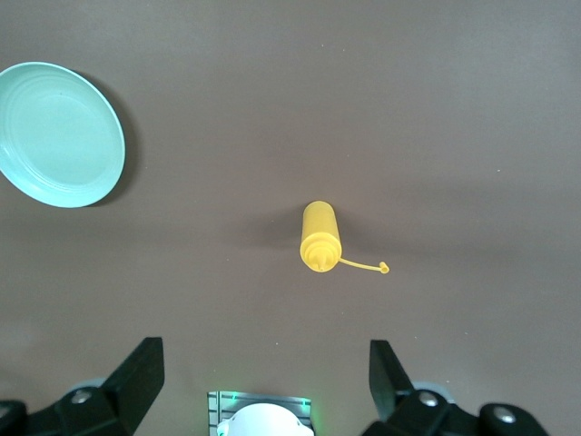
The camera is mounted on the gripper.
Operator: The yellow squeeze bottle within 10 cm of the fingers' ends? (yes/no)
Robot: No.
